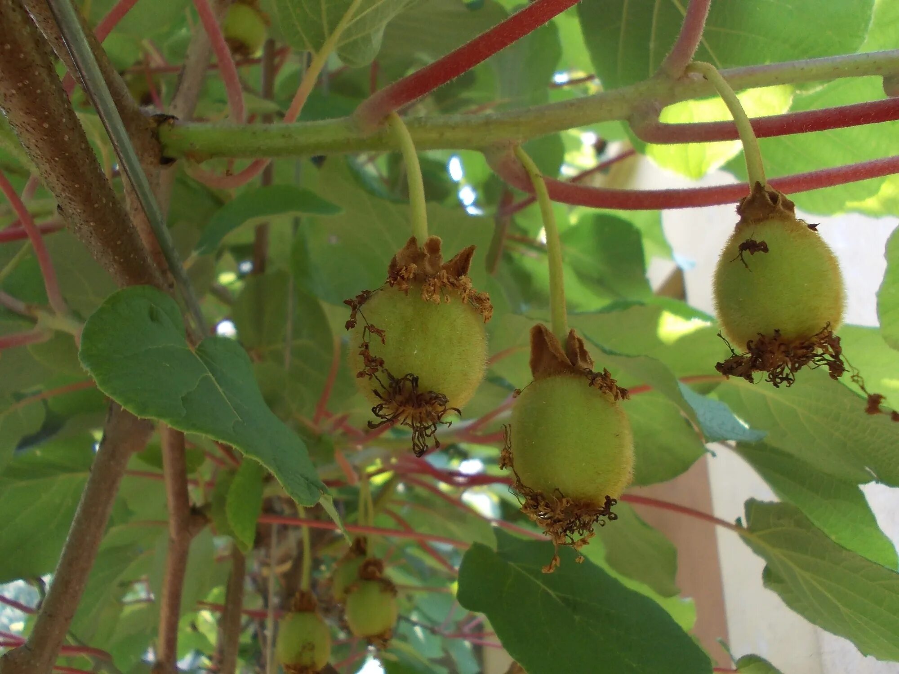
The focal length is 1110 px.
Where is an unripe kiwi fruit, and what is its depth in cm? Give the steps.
Location: (776, 281)
Opposite edges: (773, 335), (782, 197)
Size in the image = √((782 − 773)² + (335 − 197)²) = 138 px
Actual size ≈ 2.9 cm
Depth = focal length × actual size ÷ size in the image = 1110 × 2.9 ÷ 138 = 23.3 cm
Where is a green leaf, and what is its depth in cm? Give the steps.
Location: (190, 383)
Opposite edges: (95, 312), (323, 485)
Size in the image = √((323 − 95)² + (485 − 312)²) = 286 px
Actual size ≈ 5.7 cm
Depth = focal length × actual size ÷ size in the image = 1110 × 5.7 ÷ 286 = 22.1 cm
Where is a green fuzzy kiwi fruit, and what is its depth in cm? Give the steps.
Location: (423, 341)
Opposite edges: (358, 321), (484, 363)
Size in the image = √((484 − 358)² + (363 − 321)²) = 133 px
Actual size ≈ 2.7 cm
Depth = focal length × actual size ÷ size in the image = 1110 × 2.7 ÷ 133 = 22.5 cm
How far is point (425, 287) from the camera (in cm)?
22.2
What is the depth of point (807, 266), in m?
0.23
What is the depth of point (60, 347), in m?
0.32
